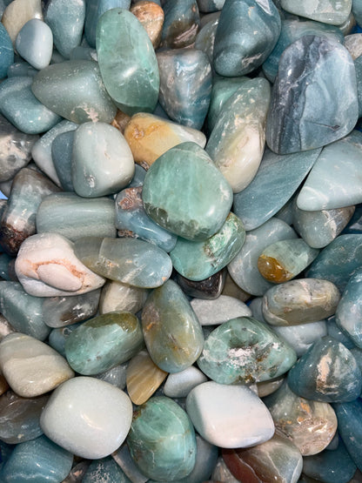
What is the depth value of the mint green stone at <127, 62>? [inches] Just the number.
9.4
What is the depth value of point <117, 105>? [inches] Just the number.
9.8
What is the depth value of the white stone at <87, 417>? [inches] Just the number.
9.0
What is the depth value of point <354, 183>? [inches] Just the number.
9.3
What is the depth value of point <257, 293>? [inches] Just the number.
9.7
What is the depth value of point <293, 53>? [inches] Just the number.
9.2
